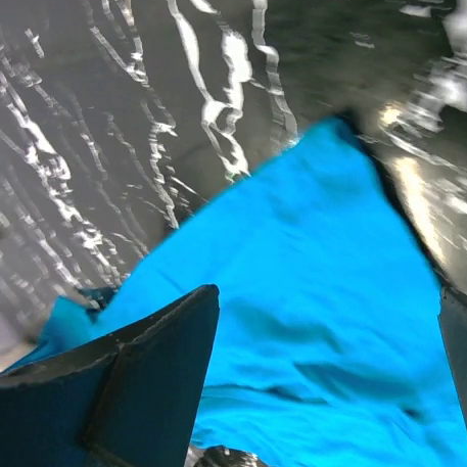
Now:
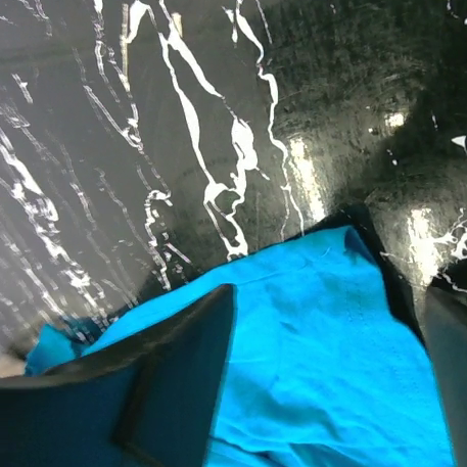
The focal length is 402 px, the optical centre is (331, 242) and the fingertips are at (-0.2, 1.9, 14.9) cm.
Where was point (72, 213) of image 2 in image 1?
[83, 166]
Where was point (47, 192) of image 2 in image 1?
[59, 149]
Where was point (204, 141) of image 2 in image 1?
[203, 62]
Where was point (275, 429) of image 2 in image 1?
[281, 352]
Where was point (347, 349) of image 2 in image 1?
[347, 251]
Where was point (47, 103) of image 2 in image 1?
[58, 54]
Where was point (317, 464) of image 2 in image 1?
[323, 381]
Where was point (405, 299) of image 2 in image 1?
[393, 184]
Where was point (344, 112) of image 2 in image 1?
[323, 5]
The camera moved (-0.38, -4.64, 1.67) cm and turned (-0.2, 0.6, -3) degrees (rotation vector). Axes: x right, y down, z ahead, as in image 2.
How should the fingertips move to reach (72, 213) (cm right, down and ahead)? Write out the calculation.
In image 1: (83, 166)
Lens distortion: small
Corrected for the turn = (83, 166) rotated by (0.2, -0.6, 3) degrees = (81, 151)
Shift in y = 151 - 213 = -62 px
Pixels from centre = 151 - 242 = -91 px
Depth = (focal length * move down - pixels from centre * move ahead) / shift = (402 * (-4.64) - (-91) * 1.67) / (-62) = (-1865.28 - (-151.97)) / (-62) = -1713.31 / (-62) = 27.6 cm
Right of the camera ≈ -18.0 cm
Down from the camera ≈ -2.1 cm
From the fingertips = (right, down, depth) - fingertips = (-18.0, -2.1, 27.6) - (-0.2, 1.9, 14.9) = (-17.8, -4.0, 12.7) cm
Would the fingertips close on that exact spot? no
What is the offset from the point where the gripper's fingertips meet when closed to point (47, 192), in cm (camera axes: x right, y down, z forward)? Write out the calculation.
In image 1: (59, 149)
Lens distortion: small
Corrected for the turn = (59, 149) rotated by (0.2, -0.6, 3) degrees = (58, 133)
Shift in y = 133 - 192 = -59 px
Pixels from centre = 133 - 242 = -109 px
Depth = (focal length * move down - pixels from centre * move ahead) / shift = (402 * (-4.64) - (-109) * 1.67) / (-59) = (-1865.28 - (-182.03)) / (-59) = -1683.25 / (-59) = 28.5 cm
Right of the camera ≈ -20.4 cm
Down from the camera ≈ -3.6 cm
From the fingertips = (right, down, depth) - fingertips = (-20.4, -3.6, 28.5) - (-0.2, 1.9, 14.9) = (-20.2, -5.5, 13.6) cm
Would the fingertips close on that exact spot? no
